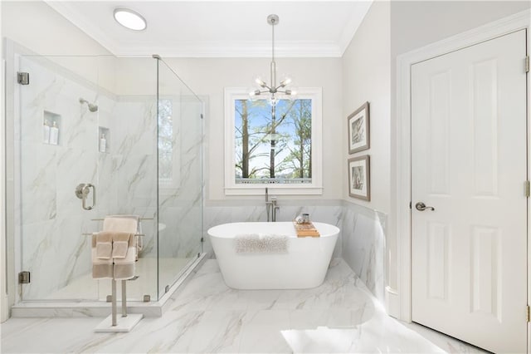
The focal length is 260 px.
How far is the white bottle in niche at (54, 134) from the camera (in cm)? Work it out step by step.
Edge pixels: (55, 120), (53, 144)
True span ≈ 20.3 cm
Apparent span = √((55 − 53)² + (144 − 120)²) = 24 px
Depth = focal length × true span ÷ apparent span = 260 × 20.3 ÷ 24 = 219.9 cm
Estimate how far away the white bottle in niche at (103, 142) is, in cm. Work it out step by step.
Edge pixels: (103, 133), (102, 152)
True span ≈ 16.4 cm
Apparent span = √((103 − 102)² + (152 − 133)²) = 19 px
Depth = focal length × true span ÷ apparent span = 260 × 16.4 ÷ 19 = 224.4 cm
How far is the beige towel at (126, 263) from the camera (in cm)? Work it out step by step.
Edge pixels: (129, 247), (129, 279)
True span ≈ 23.2 cm
Apparent span = 279 − 247 = 32 px
Depth = focal length × true span ÷ apparent span = 260 × 23.2 ÷ 32 = 188.5 cm
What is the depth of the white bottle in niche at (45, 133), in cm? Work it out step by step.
Edge pixels: (46, 120), (46, 143)
True span ≈ 19.7 cm
Apparent span = 143 − 120 = 23 px
Depth = focal length × true span ÷ apparent span = 260 × 19.7 ÷ 23 = 222.7 cm
